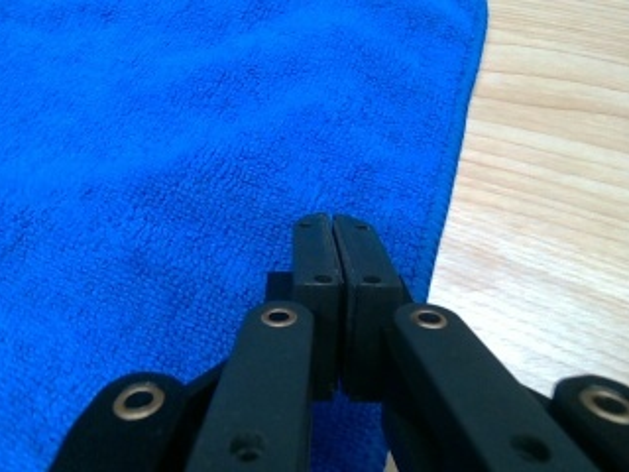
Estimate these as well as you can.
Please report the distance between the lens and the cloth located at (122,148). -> 157mm
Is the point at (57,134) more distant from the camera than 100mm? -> yes
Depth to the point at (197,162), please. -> 147mm
